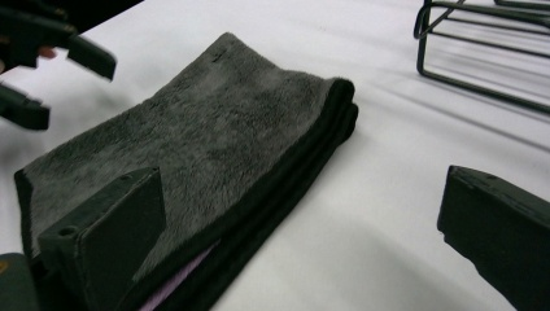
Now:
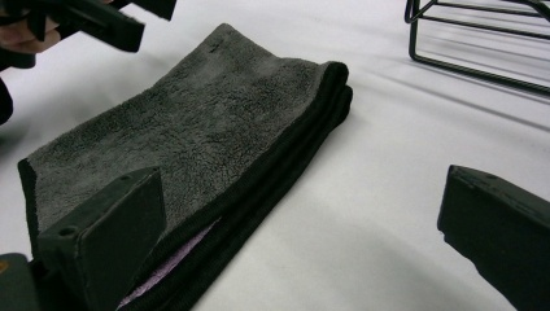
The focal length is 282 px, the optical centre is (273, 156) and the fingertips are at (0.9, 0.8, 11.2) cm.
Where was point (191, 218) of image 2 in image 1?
[189, 241]
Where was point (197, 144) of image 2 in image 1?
[197, 160]
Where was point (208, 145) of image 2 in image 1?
[208, 162]
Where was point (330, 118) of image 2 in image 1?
[334, 136]
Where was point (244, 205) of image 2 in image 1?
[244, 227]
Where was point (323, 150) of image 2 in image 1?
[327, 170]
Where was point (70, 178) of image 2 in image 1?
[67, 191]
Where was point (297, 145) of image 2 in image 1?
[300, 165]
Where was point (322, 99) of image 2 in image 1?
[327, 116]
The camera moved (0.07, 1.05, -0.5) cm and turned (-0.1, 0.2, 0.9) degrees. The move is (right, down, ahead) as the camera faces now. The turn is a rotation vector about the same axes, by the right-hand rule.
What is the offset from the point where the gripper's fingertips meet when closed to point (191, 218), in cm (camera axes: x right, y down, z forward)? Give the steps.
Same point in image 1: (189, 241)
Lens distortion: small
Corrected for the turn = (189, 241) rotated by (0.1, -0.2, -0.9) degrees = (189, 242)
Parallax in y = 242 - 218 = 24 px
Pixels from centre = 242 - 156 = 86 px
Depth = (focal length × move down - pixels from centre × move ahead) / parallax = (282 × 1.05 - 86 × (-0.5)) / 24 = (296.1 - (-43)) / 24 = 339.1 / 24 = 14.1 cm
Right of the camera = (x - centre x) × depth / focal length = (191 - 273) × 14.1 / 282 = -4.1 cm
Down from the camera = (y - centre y) × depth / focal length = (218 - 156) × 14.1 / 282 = 3.1 cm
From the fingertips = (right, down, depth) - fingertips = (-4.1, 3.1, 14.1) - (0.9, 0.8, 11.2) = (-5.0, 2.3, 2.9) cm
Would the fingertips close on that exact spot? no
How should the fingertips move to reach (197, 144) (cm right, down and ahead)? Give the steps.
Same point in image 1: (197, 160)
Lens distortion: small
Corrected for the turn = (197, 160) rotated by (0.1, -0.2, -0.9) degrees = (196, 161)
Parallax in y = 161 - 144 = 17 px
Pixels from centre = 161 - 156 = 5 px
Depth = (focal length × move down - pixels from centre × move ahead) / parallax = (282 × 1.05 - 5 × (-0.5)) / 17 = (296.1 - (-2.5)) / 17 = 298.6 / 17 = 17.6 cm
Right of the camera = (x - centre x) × depth / focal length = (197 - 273) × 17.6 / 282 = -4.7 cm
Down from the camera = (y - centre y) × depth / focal length = (144 - 156) × 17.6 / 282 = -0.7 cm
From the fingertips = (right, down, depth) - fingertips = (-4.7, -0.7, 17.6) - (0.9, 0.8, 11.2) = (-5.6, -1.5, 6.4) cm
Would the fingertips close on that exact spot? no
